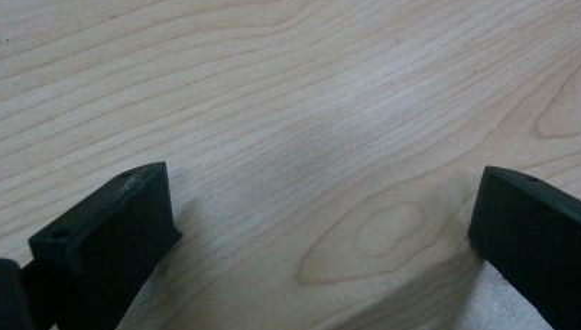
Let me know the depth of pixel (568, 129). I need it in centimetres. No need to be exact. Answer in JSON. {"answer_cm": 11}
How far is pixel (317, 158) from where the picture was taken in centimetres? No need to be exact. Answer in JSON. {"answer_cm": 11}
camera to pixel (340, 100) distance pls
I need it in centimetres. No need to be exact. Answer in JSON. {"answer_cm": 12}
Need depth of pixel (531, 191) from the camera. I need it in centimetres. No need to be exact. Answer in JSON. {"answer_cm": 7}
